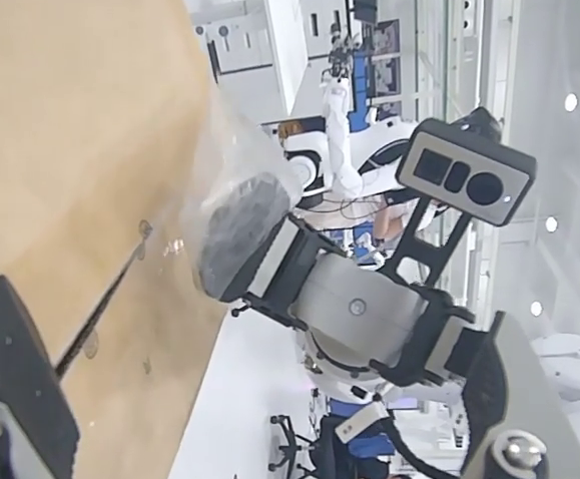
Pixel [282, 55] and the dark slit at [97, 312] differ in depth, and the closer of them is the dark slit at [97, 312].
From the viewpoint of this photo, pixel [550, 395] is 10 cm away.
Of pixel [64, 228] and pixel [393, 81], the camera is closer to pixel [64, 228].
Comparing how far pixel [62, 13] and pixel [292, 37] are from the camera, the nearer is pixel [62, 13].
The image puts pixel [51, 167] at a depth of 16 cm.
